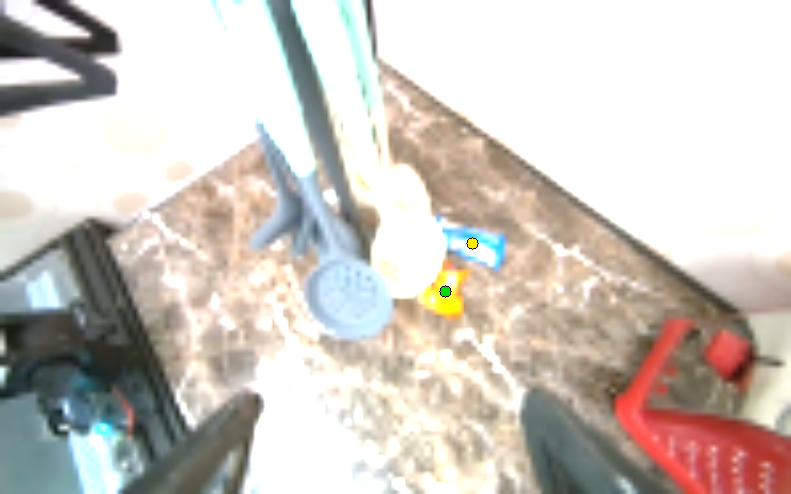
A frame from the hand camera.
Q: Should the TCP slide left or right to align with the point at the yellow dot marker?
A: right
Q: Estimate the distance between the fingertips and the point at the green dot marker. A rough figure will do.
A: 36 centimeters
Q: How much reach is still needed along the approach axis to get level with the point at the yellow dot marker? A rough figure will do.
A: 36 centimeters
